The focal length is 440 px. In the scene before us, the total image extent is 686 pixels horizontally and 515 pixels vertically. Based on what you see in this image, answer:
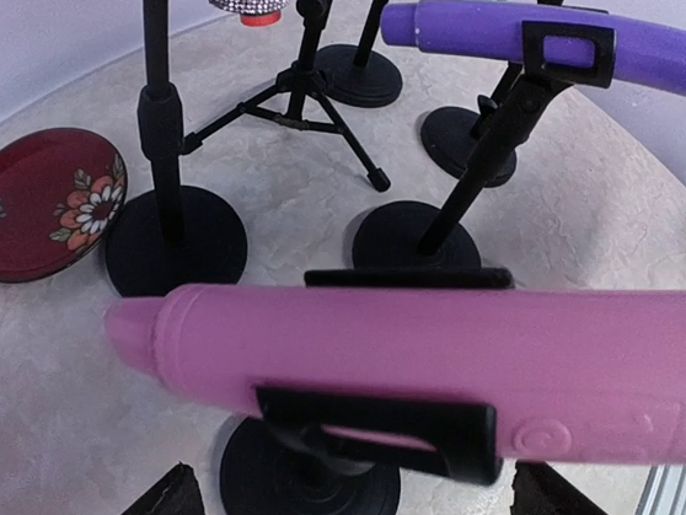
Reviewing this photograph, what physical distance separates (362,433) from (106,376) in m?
0.247

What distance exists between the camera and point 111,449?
9.08 inches

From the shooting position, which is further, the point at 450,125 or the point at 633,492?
the point at 450,125

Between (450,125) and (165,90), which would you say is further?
(450,125)

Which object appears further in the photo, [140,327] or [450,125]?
[450,125]

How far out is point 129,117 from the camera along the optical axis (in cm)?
37.7

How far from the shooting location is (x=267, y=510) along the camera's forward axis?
222mm

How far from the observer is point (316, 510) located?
0.746 ft

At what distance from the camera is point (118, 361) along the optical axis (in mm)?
262

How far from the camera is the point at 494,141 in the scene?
23.9cm

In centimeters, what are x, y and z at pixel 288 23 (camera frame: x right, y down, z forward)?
(-7.5, -31.6, 52.8)

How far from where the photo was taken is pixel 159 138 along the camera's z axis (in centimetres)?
20.9

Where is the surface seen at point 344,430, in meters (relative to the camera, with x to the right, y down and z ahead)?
(0.000, 0.032, 0.076)

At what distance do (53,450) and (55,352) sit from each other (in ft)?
0.226

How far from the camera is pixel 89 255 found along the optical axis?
29.5 centimetres

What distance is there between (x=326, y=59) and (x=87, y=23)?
277mm

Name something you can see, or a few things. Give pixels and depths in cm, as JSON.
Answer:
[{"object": "pink microphone", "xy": [425, 358], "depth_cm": 6.9}, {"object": "red flowered plate", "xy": [32, 204], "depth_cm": 29.6}]

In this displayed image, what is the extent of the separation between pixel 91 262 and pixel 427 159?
33.1 centimetres
